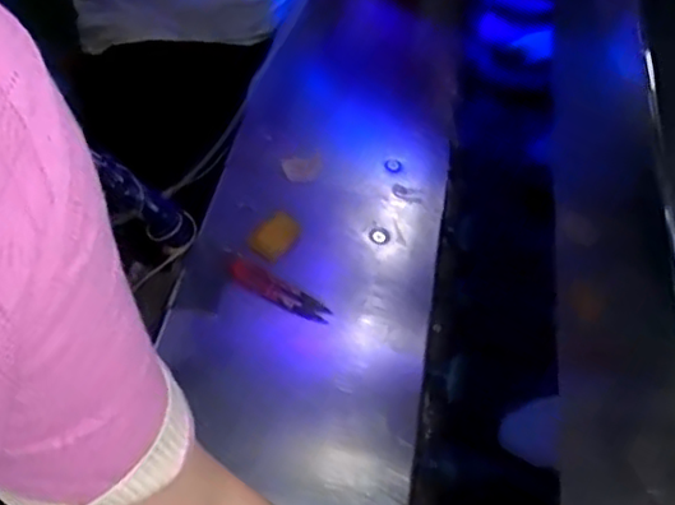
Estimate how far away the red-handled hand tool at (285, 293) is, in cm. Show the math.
Edge pixels: (228, 263), (327, 319)
Real size across the line of sight ~ 10.8 cm
Size in the image = sqrt((327 - 228)**2 + (319 - 263)**2) = 114 px
Focal length ~ 790 px
Depth = focal length * real size / size in the image = 790 * 10.8 / 114 = 74.8 cm
